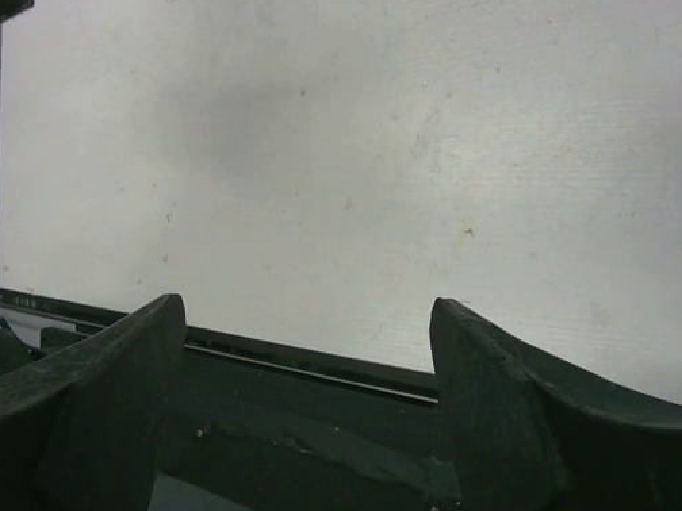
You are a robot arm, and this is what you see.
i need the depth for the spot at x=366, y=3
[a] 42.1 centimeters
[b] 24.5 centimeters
a
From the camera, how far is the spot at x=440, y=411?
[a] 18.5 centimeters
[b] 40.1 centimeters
b
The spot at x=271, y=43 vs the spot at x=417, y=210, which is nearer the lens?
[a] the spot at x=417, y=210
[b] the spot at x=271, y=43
a
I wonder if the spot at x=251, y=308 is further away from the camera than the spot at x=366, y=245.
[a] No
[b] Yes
b
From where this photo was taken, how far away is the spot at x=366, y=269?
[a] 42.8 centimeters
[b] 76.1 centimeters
a
